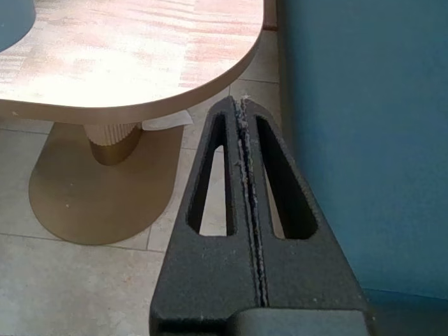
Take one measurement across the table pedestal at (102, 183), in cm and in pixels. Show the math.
True size ~ 38.4 cm
Edge pixels: (29, 183), (173, 184)
Apparent size = sqrt((173 - 29)**2 + (184 - 183)**2) = 144 px
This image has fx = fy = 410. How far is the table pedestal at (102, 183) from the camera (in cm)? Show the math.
Depth = focal length * true size / apparent size = 410 * 38.4 / 144 = 109.3 cm
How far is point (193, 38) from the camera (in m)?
0.36
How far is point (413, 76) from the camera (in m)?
0.77
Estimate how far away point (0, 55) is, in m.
0.34
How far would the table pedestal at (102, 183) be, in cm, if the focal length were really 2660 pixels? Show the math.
Depth = focal length * true size / apparent size = 2660 * 38.4 / 144 = 709.3 cm
